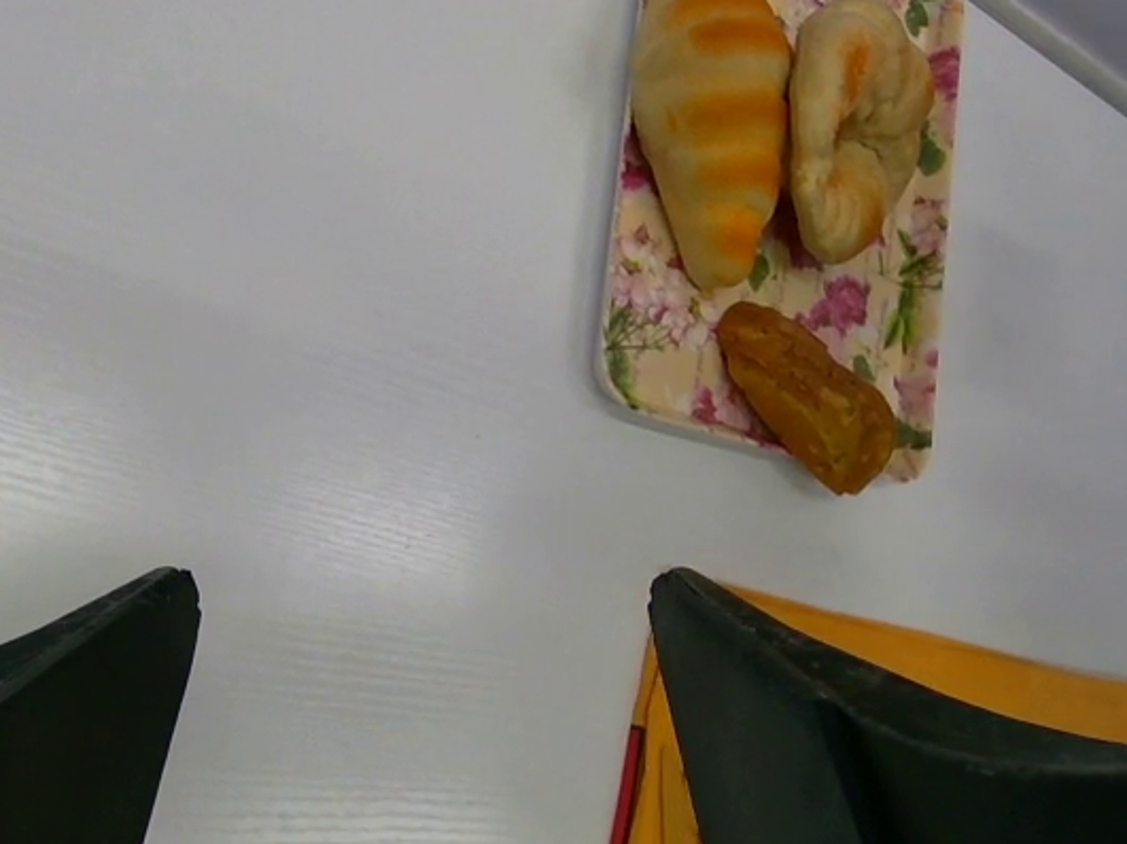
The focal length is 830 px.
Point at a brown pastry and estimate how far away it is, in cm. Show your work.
Pixel: (835, 423)
Opposite edges: (723, 317), (884, 468)
Size in pixels = √((884 − 723)² + (468 − 317)²) = 221 px
Physical size ≈ 10.1 cm
Distance from the camera = focal length × physical size ÷ size in pixels = 830 × 10.1 ÷ 221 = 37.9 cm
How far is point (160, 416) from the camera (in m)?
0.283
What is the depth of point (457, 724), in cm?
32.5
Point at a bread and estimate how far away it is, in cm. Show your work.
Pixel: (712, 47)
Opposite edges: (637, 129), (786, 129)
Size in pixels = 786 − 637 = 149 px
Physical size ≈ 6.1 cm
Distance from the camera = focal length × physical size ÷ size in pixels = 830 × 6.1 ÷ 149 = 34.0 cm
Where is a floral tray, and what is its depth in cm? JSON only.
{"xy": [871, 306], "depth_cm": 43.4}
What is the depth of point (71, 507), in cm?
27.0
